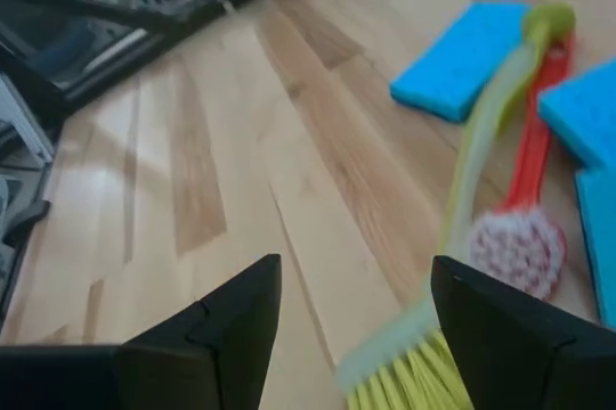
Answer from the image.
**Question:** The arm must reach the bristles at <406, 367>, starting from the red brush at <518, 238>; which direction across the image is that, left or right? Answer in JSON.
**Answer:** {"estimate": "left"}

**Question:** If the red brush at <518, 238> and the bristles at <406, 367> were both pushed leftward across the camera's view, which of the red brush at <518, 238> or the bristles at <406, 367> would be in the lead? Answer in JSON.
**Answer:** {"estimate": "the bristles"}

